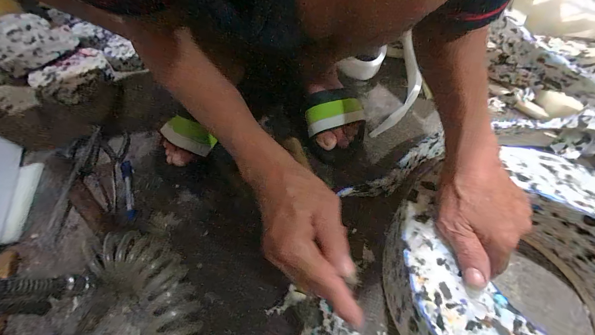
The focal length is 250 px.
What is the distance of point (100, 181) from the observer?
0.419m

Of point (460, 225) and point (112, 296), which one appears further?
point (112, 296)

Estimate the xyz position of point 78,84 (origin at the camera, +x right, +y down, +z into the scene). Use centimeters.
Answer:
(-46.6, -17.5, 53.7)

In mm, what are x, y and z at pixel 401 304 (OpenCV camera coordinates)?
(110, 146, 269)

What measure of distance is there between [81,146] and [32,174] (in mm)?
82

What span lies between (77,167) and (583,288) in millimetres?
747

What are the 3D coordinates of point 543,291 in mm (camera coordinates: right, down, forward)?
(308, 155, 317)

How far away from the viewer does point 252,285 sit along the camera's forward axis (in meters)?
0.318

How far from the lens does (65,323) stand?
30.3 cm

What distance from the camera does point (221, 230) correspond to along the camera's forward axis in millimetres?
372

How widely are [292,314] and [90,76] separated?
2.106 feet

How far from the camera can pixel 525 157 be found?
0.315 m

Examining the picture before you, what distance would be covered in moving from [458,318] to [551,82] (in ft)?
1.465

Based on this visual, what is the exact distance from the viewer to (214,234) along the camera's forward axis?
0.370m

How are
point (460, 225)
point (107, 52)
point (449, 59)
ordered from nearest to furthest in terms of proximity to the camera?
1. point (460, 225)
2. point (449, 59)
3. point (107, 52)

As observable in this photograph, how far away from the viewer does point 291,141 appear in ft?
0.929

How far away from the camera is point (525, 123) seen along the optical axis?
393 mm

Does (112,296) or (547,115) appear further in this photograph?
(547,115)

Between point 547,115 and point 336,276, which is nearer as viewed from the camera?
point 336,276

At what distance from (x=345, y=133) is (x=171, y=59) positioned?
28.0cm

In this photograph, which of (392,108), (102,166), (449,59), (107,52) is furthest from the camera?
(107,52)

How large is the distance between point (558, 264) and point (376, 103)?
14.52 inches

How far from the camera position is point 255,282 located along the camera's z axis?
0.320 metres
